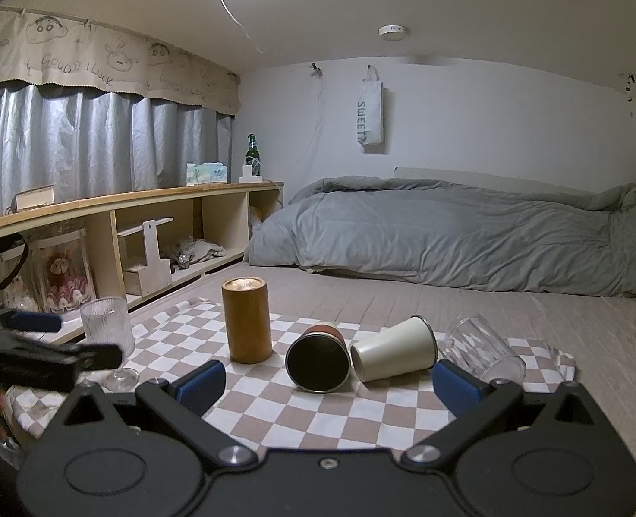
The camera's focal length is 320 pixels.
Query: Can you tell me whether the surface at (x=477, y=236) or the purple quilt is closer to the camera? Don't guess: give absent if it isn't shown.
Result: absent
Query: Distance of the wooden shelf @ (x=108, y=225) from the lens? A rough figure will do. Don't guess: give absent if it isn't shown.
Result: 69 cm
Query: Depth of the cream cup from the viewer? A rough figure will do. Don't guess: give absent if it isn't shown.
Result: 41 cm
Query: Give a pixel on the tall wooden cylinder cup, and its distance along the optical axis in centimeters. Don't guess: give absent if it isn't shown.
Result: (x=246, y=319), 46 cm
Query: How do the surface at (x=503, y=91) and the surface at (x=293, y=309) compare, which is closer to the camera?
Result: the surface at (x=293, y=309)
